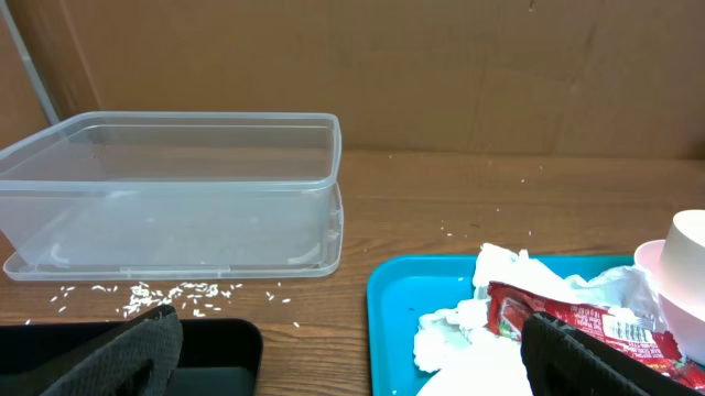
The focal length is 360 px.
How far do you have to raise or lower the gripper, in its own frame, to point straight at the red wrapper seen at (650, 347), in centimetres?
=> 13.9 centimeters down
Which way is the red wrapper seen at (650, 347) from the gripper, left or right?
=> Right
In the direction the gripper is pointing, how far off is the red wrapper seen at (650, 347), in centimetres?
=> 11.5 centimeters
